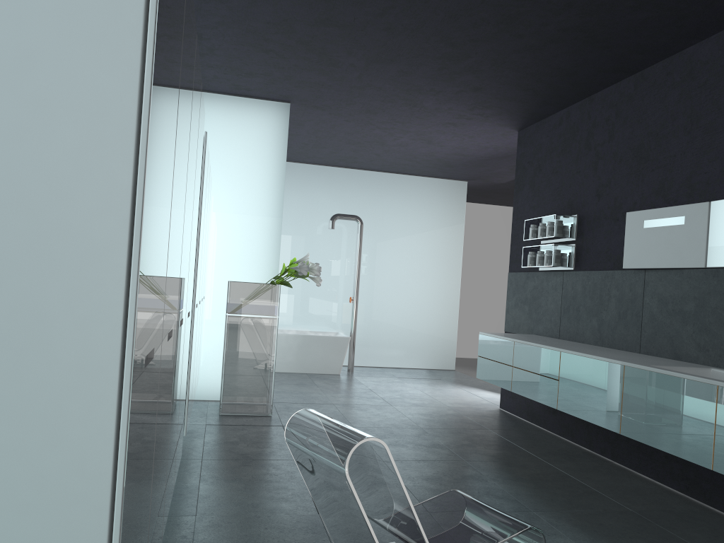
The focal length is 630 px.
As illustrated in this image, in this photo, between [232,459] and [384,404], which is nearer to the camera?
[232,459]

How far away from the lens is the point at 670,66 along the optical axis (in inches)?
222

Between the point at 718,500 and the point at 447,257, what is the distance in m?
8.01

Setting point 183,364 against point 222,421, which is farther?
point 222,421

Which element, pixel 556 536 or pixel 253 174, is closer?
pixel 556 536

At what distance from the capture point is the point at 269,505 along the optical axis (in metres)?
4.27

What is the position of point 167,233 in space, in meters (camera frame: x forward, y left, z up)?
(1.98, 0.61, 0.16)

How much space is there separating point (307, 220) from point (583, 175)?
5997 millimetres

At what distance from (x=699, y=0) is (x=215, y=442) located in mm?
5345

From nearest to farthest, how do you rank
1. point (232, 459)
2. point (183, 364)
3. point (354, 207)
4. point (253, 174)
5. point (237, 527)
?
point (183, 364) → point (237, 527) → point (232, 459) → point (253, 174) → point (354, 207)

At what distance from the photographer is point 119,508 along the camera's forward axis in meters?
1.36

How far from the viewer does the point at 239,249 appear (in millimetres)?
7767

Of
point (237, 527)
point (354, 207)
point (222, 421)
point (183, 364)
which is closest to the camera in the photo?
point (183, 364)

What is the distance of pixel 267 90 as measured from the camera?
7.46 meters

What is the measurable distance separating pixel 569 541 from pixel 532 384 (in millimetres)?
2350

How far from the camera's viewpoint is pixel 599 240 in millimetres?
6526

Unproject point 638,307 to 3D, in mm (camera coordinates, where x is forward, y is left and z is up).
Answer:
(5831, -2568, -212)

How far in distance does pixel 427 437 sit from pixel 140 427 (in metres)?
5.28

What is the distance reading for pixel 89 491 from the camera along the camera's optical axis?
1346 millimetres

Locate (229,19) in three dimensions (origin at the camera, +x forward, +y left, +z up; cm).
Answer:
(550, 116, 233)

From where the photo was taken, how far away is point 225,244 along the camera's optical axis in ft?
25.4

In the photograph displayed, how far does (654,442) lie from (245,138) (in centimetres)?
566

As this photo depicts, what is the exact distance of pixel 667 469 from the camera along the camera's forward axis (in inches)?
210
